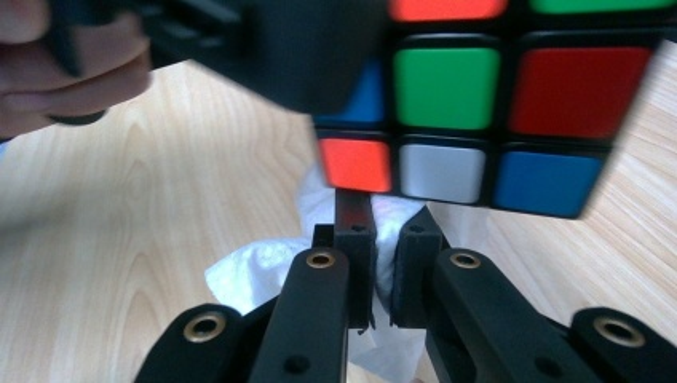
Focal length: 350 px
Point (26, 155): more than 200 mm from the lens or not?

yes

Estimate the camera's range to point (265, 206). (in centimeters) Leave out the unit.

24.2

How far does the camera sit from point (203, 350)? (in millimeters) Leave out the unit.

62

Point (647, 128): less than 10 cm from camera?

no

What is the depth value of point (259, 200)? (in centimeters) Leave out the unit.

24.6

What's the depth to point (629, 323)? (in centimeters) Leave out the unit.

6.6

